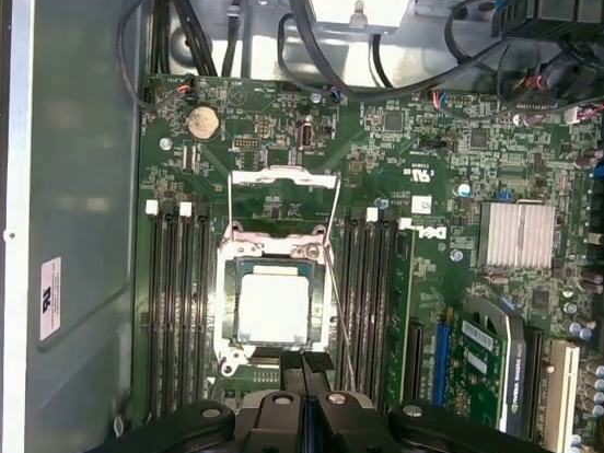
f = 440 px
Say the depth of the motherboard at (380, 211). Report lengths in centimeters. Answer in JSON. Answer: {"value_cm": 27.5}
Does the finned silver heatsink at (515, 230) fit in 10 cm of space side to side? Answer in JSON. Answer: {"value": true}
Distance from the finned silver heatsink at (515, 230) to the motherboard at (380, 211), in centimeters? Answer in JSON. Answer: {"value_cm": 9.3}
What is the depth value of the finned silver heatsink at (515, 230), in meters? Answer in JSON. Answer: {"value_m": 0.283}
